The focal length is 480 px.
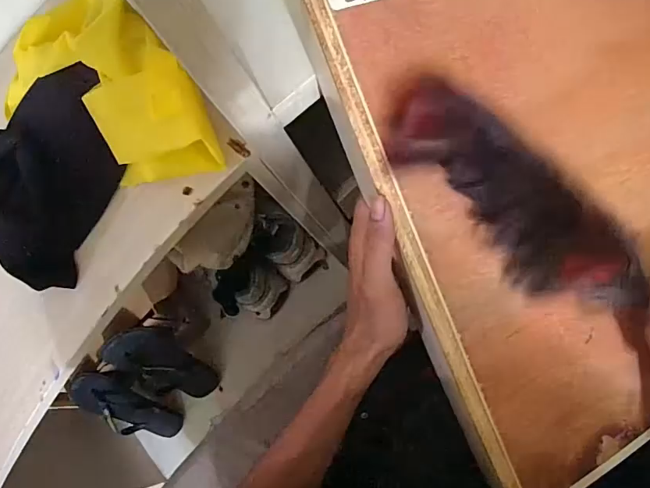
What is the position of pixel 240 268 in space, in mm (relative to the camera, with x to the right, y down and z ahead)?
(-148, 40, 830)

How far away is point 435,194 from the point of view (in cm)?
31.3

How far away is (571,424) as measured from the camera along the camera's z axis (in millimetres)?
326

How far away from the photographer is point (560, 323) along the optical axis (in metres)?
0.32

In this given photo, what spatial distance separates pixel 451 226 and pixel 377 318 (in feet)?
0.26

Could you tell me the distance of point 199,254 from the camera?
0.75 meters

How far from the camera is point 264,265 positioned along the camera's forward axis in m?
0.84

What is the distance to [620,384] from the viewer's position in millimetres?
329

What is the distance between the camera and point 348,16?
0.31 meters

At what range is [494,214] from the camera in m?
0.31

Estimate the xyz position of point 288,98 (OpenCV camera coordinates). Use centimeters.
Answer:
(-3.3, -11.2, 36.5)

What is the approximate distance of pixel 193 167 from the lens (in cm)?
35.3

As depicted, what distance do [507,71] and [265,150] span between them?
0.20 m

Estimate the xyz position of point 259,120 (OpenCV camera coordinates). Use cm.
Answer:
(-5.4, -9.4, 36.3)
